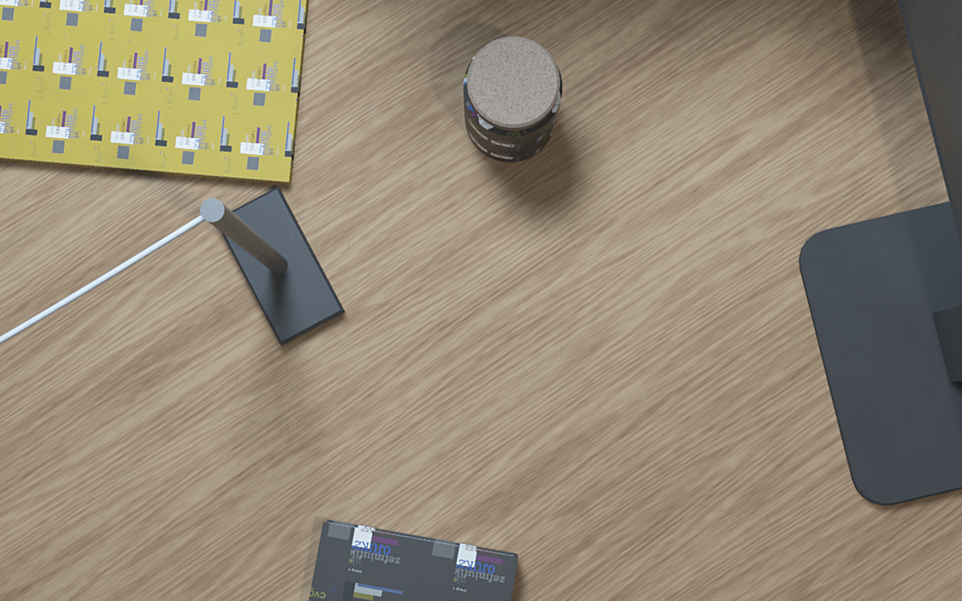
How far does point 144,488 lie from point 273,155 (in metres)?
0.279

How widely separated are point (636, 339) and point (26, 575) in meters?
0.508

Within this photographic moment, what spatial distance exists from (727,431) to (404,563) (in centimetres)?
27.1

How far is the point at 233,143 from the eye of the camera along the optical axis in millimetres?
1250

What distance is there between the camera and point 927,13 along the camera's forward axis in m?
1.068

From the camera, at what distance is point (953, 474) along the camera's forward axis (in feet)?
4.050

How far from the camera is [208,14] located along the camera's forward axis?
1259 millimetres

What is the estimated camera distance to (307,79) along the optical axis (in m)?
1.270

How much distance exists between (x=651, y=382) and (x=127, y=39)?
0.492m

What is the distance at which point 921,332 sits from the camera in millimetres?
1243

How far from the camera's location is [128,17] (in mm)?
1258

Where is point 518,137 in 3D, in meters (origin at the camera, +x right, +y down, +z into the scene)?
(0.027, -0.118, 1.155)

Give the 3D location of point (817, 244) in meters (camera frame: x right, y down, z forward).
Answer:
(0.263, -0.044, 1.249)

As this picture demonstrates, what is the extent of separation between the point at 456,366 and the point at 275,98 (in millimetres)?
254

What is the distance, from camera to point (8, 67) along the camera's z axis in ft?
4.118

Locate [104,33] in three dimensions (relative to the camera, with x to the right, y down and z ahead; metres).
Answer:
(-0.296, -0.210, 1.257)

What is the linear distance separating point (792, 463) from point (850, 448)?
0.046 meters

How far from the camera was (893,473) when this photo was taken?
1.234 meters
